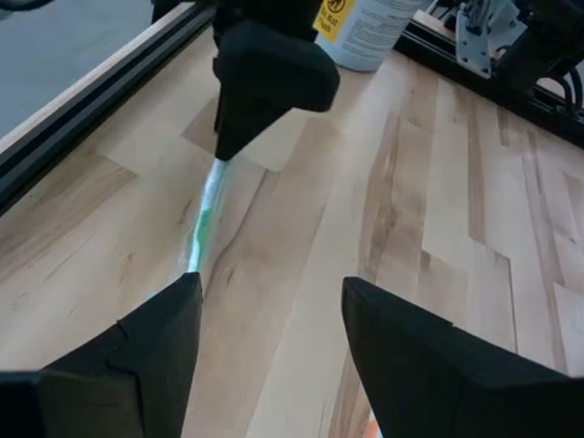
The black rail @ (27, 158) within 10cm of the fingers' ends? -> Nope
